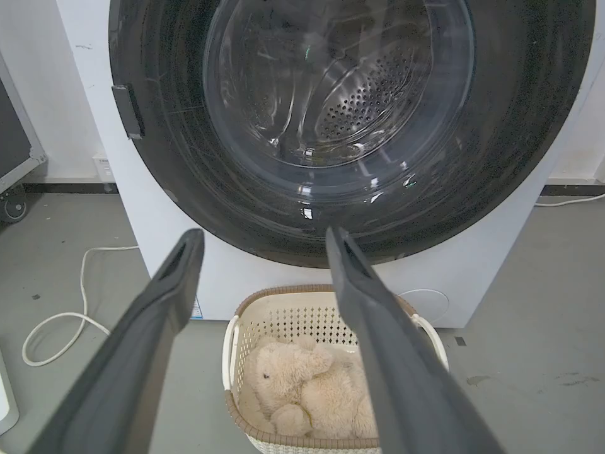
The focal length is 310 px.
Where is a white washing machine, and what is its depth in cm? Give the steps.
Pixel: (368, 115)
Edge pixels: (110, 163), (554, 163)
Size in pixels = 554 - 110 = 444 px
True size: about 59.5 cm
Distance from the camera = focal length * true size / size in pixels = 310 * 59.5 / 444 = 41.5 cm
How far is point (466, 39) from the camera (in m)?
0.326
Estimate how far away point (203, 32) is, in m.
0.339
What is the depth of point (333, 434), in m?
0.421
